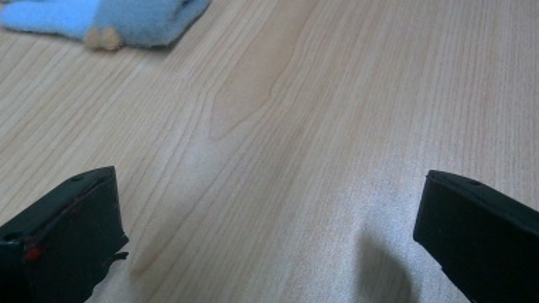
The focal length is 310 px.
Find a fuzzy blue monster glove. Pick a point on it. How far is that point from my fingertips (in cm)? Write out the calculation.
Where the fingertips would meet: at (265, 190), depth ≈ 11.4 cm
Fuzzy blue monster glove: at (112, 24), depth ≈ 15.0 cm
Ahead = object depth − fingertip depth = 15.0 − 11.4 = 3.6 cm
Right of the fingertips ≈ -7.2 cm
Down from the fingertips ≈ -7.9 cm
Straight-line distance = √(ahead² + right² + down²) = √(3.6² + (-7.2)² + (-7.9)²) = 11.3 cm
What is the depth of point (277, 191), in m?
0.12
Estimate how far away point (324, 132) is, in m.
0.13
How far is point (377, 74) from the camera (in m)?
0.15
